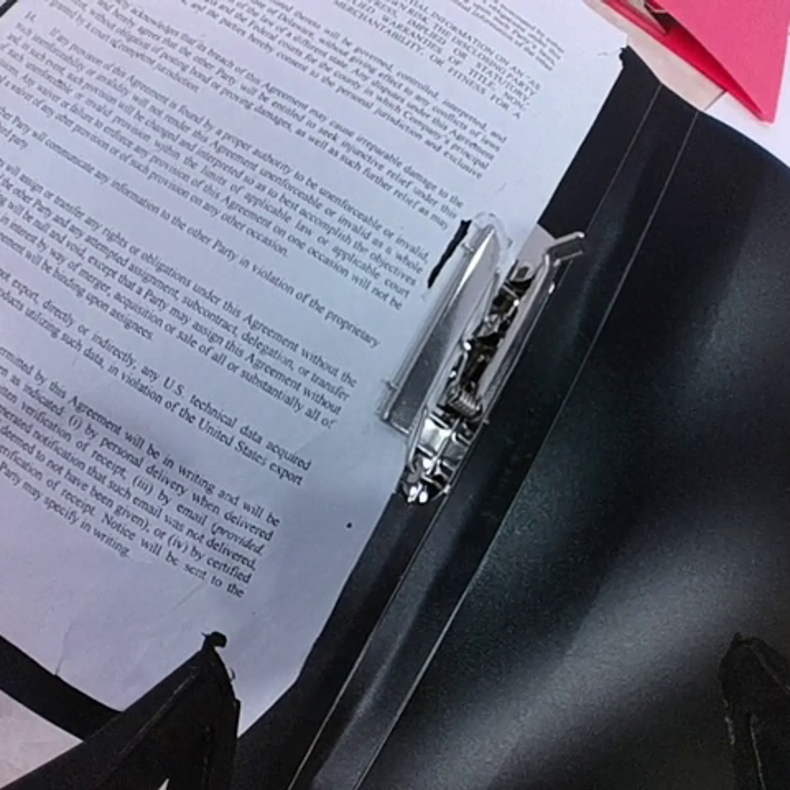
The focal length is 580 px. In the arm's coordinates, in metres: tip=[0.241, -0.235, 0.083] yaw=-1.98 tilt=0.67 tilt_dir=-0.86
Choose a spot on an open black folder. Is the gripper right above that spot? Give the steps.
Open black folder: pixel (733, 412)
Spot straight below the gripper: (401, 608)
Offset right in the image ≈ 0.130 m
Offset up in the image ≈ 0.057 m
Image right, in the arm's axes = (cos(yaw), sin(yaw)) = (cos(-1.98), sin(-1.98)) = (-0.398, -0.917)
Image up, in the arm's axes = (-sin(yaw), cos(yaw)) = (0.917, -0.398)
Move = offset right * image right + offset up * image up = 0.130 * (-0.398, -0.917) + 0.057 * (0.917, -0.398) = (0.001, -0.142) m
New position = tip + move = (0.241, -0.235) + (0.001, -0.142) = (0.242, -0.377) m
Length of the move = sqrt(0.001^2 + (-0.142)^2) = 0.142 m
Lined up (within 0.02 m)? 0.142 >= 0.02, so no
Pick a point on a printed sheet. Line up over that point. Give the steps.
Printed sheet: pixel (173, 280)
Spot straight below the gripper: (401, 608)
Offset right in the image ≈ -0.064 m
Offset up in the image ≈ 0.091 m
Image right, in the arm's axes = (cos(yaw), sin(yaw)) = (cos(-1.98), sin(-1.98)) = (-0.398, -0.917)
Image up, in the arm's axes = (-sin(yaw), cos(yaw)) = (0.917, -0.398)
Move = offset right * image right + offset up * image up = -0.064 * (-0.398, -0.917) + 0.091 * (0.917, -0.398) = (0.109, 0.022) m
New position = tip + move = (0.241, -0.235) + (0.109, 0.022) = (0.350, -0.213) m
Length of the move = sqrt(0.109^2 + 0.022^2) = 0.111 m
Lined up before the move (within 0.02 m)? 0.111 >= 0.02, so no
